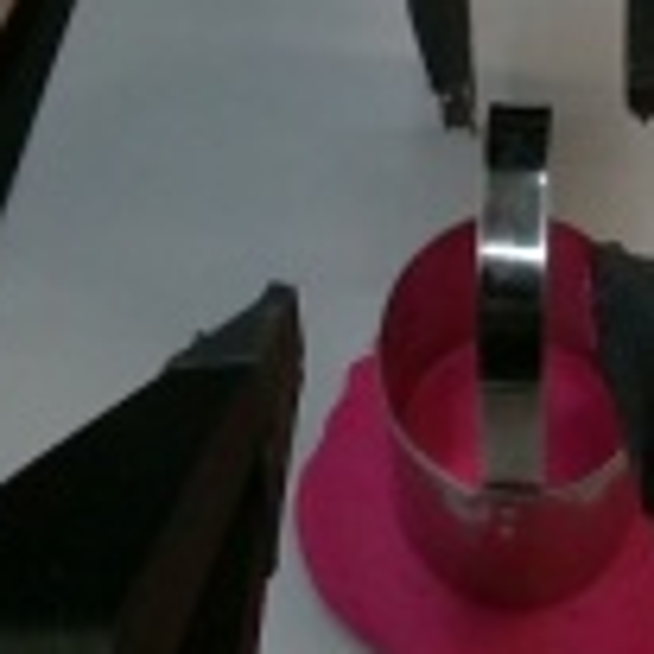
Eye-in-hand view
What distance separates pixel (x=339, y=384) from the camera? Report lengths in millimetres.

approx. 250 millimetres

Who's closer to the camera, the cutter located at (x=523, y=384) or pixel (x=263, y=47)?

the cutter located at (x=523, y=384)

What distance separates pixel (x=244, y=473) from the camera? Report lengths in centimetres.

approx. 11.7 centimetres

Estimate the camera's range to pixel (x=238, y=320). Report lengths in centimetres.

approx. 12.7 centimetres

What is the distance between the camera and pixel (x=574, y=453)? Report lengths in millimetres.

approx. 202 millimetres

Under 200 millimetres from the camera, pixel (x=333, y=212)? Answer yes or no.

no

